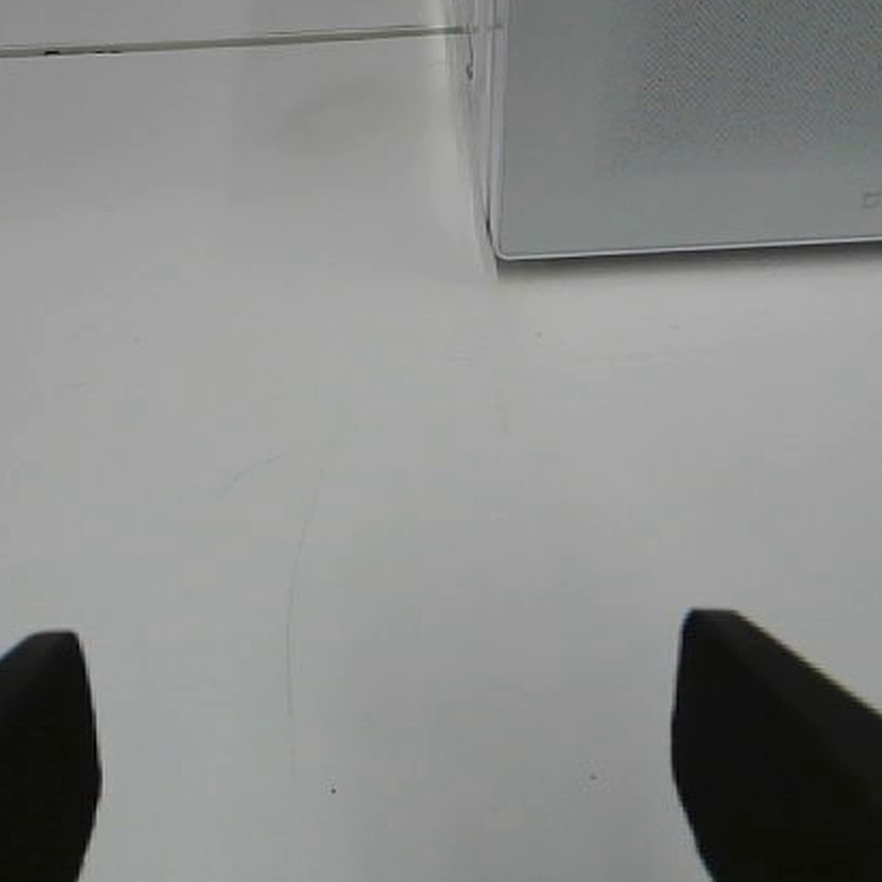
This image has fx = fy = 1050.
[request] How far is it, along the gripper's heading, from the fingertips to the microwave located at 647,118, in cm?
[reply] 37.6 centimetres
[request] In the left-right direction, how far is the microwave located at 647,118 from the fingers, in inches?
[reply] 4.7 inches to the right
